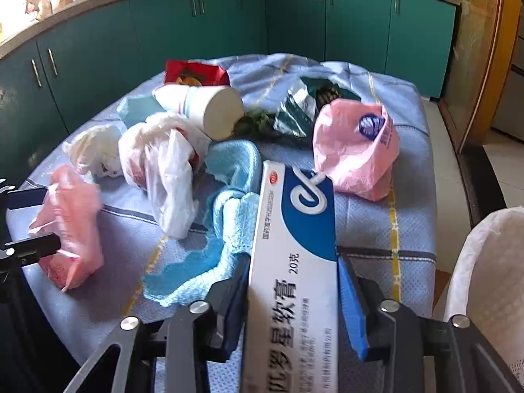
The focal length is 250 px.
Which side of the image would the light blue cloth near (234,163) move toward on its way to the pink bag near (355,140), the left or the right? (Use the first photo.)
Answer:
right
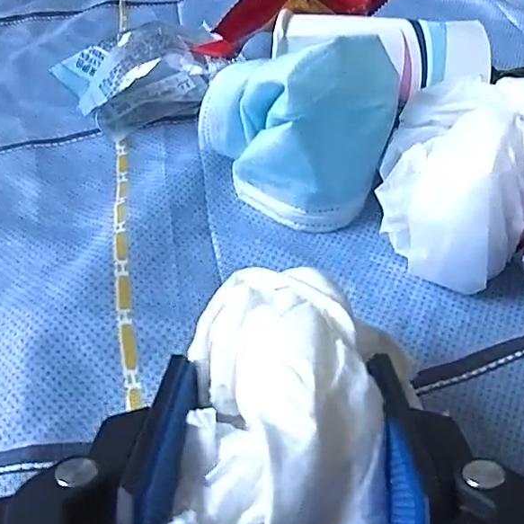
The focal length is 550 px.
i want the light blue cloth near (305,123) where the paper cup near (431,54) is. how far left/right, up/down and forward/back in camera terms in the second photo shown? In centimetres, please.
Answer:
5.1 to the right, 3.5 up, 3.2 forward
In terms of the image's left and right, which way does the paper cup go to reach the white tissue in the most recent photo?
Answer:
left
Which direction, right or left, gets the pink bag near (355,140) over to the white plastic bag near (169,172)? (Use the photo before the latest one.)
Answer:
left
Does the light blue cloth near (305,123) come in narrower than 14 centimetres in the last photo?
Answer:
Yes
